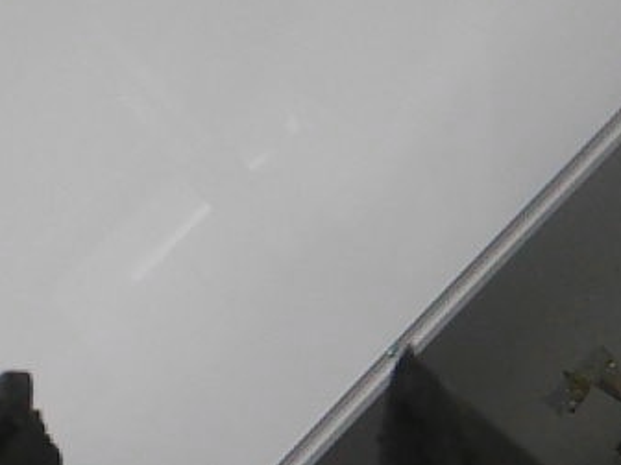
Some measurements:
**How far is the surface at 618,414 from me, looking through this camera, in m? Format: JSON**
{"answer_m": 1.125}

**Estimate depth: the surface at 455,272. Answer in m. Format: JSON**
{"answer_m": 0.470}

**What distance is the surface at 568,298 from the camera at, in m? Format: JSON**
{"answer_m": 1.185}

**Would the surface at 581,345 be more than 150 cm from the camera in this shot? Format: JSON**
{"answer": false}

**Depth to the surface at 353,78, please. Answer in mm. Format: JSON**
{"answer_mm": 388}

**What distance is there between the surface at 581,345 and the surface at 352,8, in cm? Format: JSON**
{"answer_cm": 87.9}

